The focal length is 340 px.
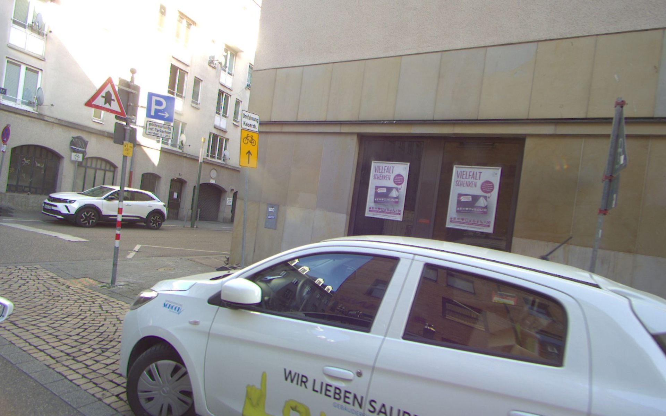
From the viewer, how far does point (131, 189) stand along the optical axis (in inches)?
656

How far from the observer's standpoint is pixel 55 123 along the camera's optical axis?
13.5 metres

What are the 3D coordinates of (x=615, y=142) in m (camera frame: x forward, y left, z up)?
(3.61, -2.95, 0.76)

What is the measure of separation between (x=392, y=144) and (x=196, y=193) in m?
14.4

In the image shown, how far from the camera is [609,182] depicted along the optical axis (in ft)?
11.9

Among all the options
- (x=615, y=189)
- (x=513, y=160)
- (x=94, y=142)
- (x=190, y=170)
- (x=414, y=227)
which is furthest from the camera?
(x=190, y=170)

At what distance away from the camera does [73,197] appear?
1196 centimetres

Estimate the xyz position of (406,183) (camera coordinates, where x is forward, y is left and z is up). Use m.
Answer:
(5.23, -1.10, 0.49)

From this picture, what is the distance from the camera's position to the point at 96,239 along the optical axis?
31.2 ft

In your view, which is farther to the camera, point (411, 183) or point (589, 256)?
point (411, 183)

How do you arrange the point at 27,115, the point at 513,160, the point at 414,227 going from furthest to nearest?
1. the point at 27,115
2. the point at 414,227
3. the point at 513,160

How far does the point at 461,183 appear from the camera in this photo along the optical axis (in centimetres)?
490

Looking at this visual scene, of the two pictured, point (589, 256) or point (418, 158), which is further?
point (418, 158)

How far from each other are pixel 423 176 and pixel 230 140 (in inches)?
765

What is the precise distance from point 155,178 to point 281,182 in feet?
48.6

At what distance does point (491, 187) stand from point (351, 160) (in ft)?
6.96

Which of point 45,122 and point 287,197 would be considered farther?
point 45,122

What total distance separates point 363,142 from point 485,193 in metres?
2.05

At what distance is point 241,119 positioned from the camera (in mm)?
5866

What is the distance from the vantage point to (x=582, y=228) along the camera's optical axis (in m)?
4.05

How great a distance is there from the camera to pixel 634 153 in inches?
152

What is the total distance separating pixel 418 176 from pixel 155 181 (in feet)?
55.8

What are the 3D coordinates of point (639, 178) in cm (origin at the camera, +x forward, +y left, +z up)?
(385, -343, 42)
